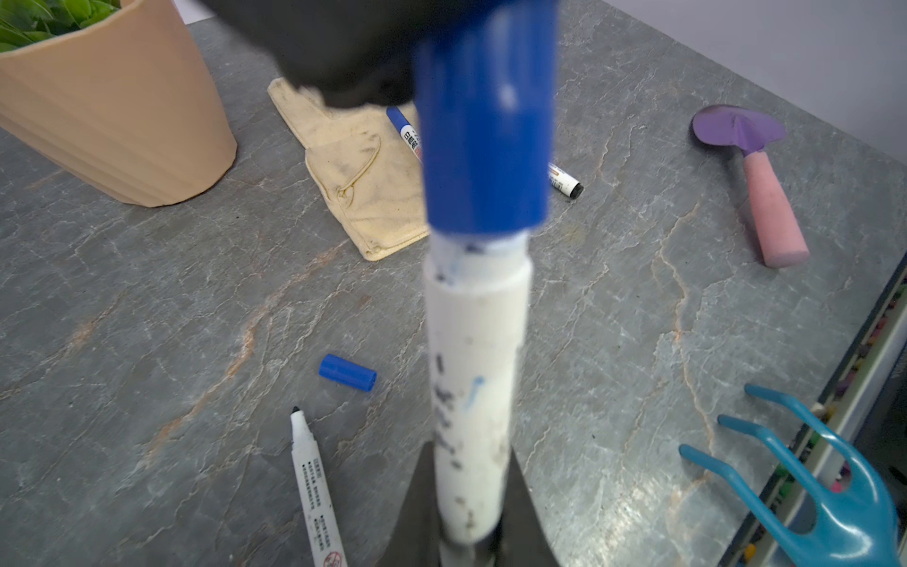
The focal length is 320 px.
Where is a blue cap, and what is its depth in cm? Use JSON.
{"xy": [357, 376], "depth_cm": 20.1}
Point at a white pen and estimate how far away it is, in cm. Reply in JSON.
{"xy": [319, 536], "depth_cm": 16.3}
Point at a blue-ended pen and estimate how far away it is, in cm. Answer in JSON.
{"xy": [562, 180], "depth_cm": 28.3}
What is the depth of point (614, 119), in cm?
34.6
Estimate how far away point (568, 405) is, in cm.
20.7
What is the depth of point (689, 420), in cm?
20.6
